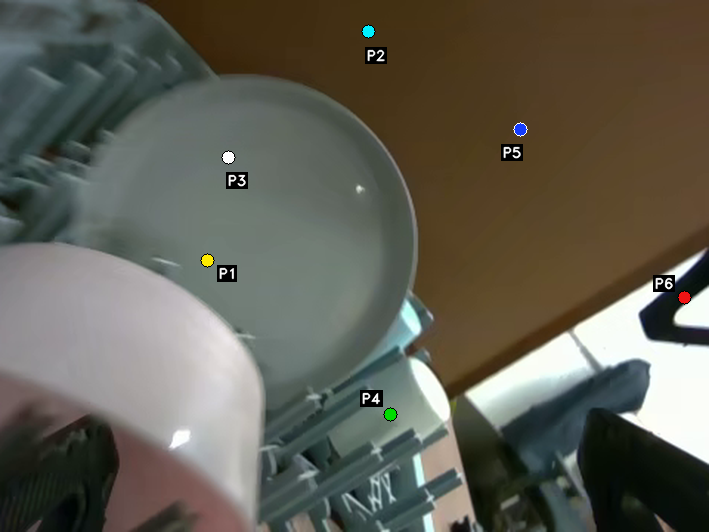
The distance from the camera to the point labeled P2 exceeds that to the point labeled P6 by 406 millimeters.
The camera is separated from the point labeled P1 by 275 millimeters.
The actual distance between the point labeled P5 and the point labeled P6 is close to 504 millimeters.
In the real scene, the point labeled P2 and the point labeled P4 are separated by 486 millimeters, point to point.
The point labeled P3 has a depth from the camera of 262 millimeters.
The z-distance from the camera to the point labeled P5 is 662 millimeters.
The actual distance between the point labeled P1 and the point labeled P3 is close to 60 millimeters.
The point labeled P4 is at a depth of 355 millimeters.
